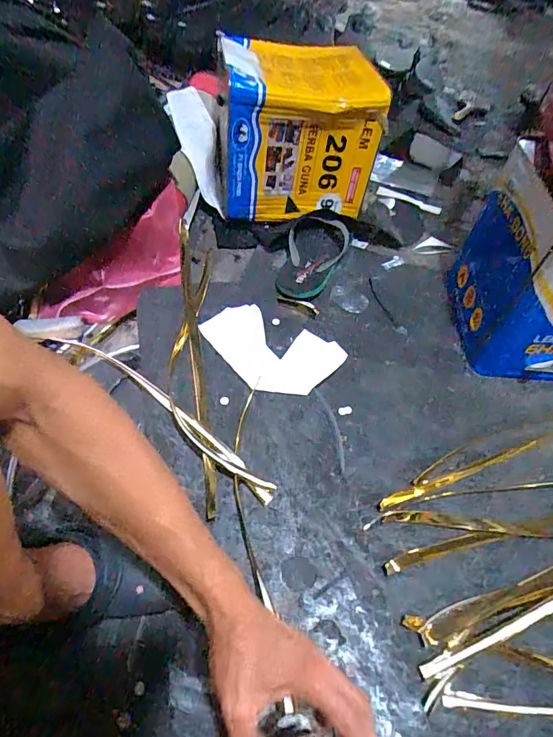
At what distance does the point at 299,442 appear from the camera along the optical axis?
563 mm

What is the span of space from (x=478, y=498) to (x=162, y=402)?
43.3 cm

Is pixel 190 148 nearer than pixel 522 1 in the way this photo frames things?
Yes

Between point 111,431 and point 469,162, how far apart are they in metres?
1.089

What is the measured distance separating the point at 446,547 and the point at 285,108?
686mm

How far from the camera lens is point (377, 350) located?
67.6cm

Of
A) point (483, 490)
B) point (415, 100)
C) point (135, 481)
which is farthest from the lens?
point (415, 100)

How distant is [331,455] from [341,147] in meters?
0.527

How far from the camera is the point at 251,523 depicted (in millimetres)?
513

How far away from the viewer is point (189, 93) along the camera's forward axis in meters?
0.785

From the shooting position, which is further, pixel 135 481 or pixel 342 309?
pixel 342 309

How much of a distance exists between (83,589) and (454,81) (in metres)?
1.815

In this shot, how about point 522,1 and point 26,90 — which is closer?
point 26,90

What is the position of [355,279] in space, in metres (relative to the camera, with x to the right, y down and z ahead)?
(0.143, -0.162, 0.763)

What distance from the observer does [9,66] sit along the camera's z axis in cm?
61.3

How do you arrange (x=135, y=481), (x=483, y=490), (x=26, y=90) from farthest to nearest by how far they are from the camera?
1. (x=26, y=90)
2. (x=483, y=490)
3. (x=135, y=481)

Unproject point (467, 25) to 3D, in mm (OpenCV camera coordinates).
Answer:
(851, -1530, 1876)

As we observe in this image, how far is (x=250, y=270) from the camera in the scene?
75.2cm

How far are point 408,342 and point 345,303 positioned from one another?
127mm

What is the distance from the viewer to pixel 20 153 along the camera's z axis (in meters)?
0.669

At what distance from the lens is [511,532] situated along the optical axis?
525mm

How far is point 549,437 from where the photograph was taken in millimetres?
604

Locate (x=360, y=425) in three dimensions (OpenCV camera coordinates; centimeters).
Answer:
(12.2, 8.3, 60.9)
